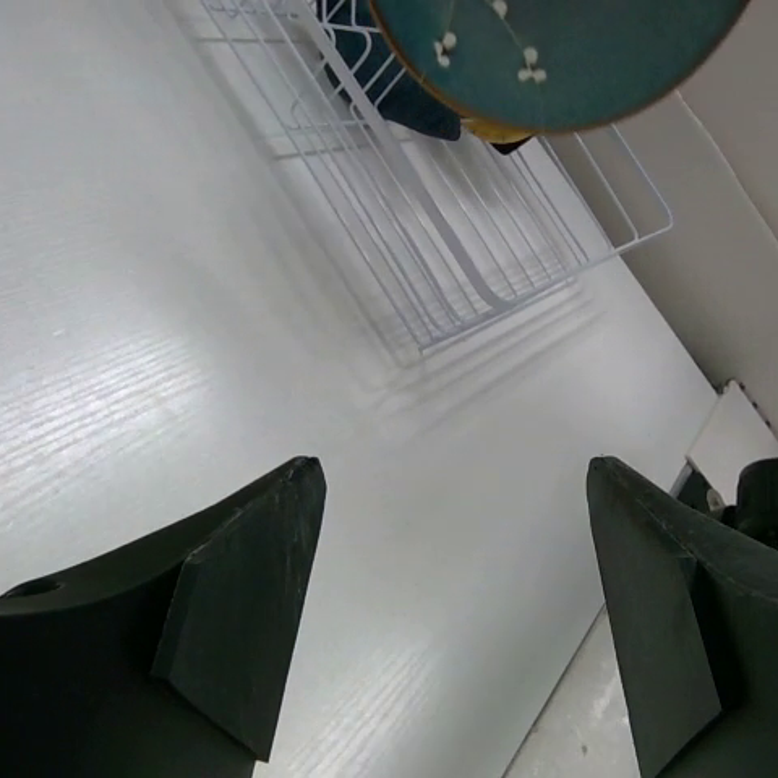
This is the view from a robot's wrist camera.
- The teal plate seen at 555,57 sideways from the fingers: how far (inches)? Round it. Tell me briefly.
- Should be 2 in right.
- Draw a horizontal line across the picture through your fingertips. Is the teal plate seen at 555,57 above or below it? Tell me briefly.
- In the picture, the teal plate seen at 555,57 is above the fingertips.
